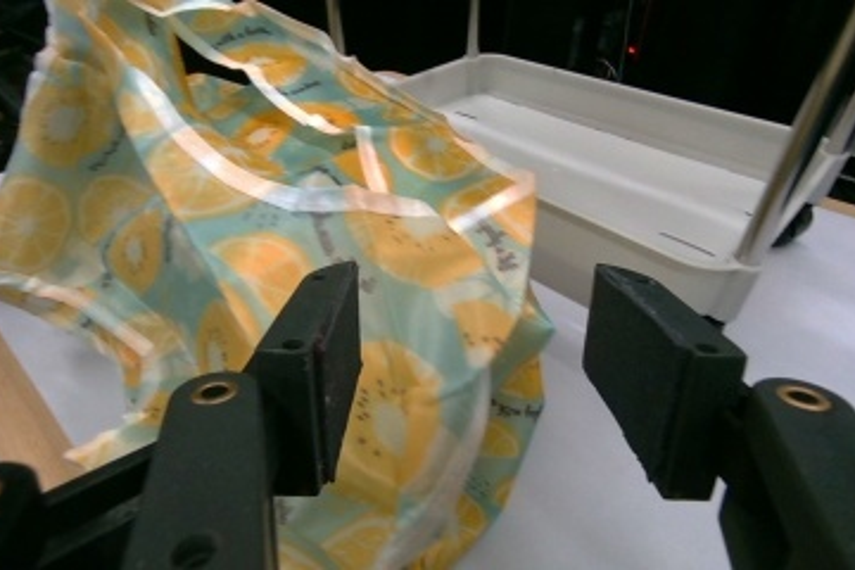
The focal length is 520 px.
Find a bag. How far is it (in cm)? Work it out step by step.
Location: (138, 276)
Endpoints: (14, 154), (535, 418)
Span in pixels = √((535 − 14)² + (418 − 154)²) = 584 px
Actual span ≈ 27.6 cm
Depth = focal length × actual span / span in pixels = 520 × 27.6 / 584 = 24.6 cm
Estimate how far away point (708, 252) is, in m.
0.31
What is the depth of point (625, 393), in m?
0.09
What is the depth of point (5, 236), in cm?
25.1
